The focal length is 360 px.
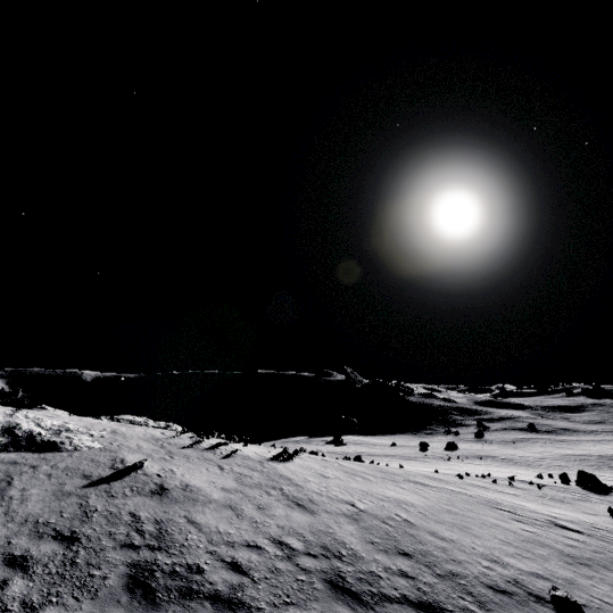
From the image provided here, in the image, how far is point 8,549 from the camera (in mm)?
7814

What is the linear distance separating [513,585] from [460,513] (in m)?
4.81

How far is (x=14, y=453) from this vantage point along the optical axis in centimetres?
1258

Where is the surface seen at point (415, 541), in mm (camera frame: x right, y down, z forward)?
(3284, 7027, 11054)

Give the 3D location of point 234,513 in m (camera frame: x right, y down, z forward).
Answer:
(-2.03, 6.00, 10.90)

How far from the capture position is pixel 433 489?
1750 cm

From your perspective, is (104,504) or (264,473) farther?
(264,473)

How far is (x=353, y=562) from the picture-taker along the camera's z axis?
9.41m

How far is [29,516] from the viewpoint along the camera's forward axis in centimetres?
906

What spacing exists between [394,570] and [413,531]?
2.71m

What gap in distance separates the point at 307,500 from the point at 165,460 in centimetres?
568

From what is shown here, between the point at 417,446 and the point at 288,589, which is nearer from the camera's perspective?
the point at 288,589

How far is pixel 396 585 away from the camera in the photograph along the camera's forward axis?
344 inches

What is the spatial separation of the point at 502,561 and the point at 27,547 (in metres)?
11.9

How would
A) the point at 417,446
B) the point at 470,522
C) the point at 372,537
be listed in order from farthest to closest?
the point at 417,446 > the point at 470,522 > the point at 372,537

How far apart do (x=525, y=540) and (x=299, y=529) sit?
315 inches

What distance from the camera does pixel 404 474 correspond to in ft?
66.3

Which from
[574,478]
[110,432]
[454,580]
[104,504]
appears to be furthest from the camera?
[574,478]

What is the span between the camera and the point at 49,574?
729 cm

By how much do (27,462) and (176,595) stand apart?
7793 mm

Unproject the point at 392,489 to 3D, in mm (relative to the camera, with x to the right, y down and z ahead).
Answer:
(3847, 8076, 16242)

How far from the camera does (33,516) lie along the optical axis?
29.8ft

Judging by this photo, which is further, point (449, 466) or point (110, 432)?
point (449, 466)
